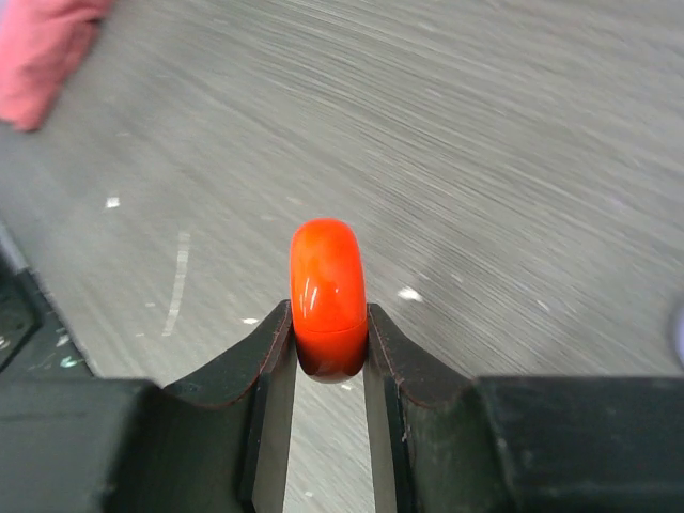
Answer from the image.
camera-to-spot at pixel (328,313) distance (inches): 4
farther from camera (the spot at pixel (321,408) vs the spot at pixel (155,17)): spot at pixel (155,17)
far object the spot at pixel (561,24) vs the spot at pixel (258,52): spot at pixel (258,52)
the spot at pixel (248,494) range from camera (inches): 3
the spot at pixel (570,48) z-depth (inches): 9
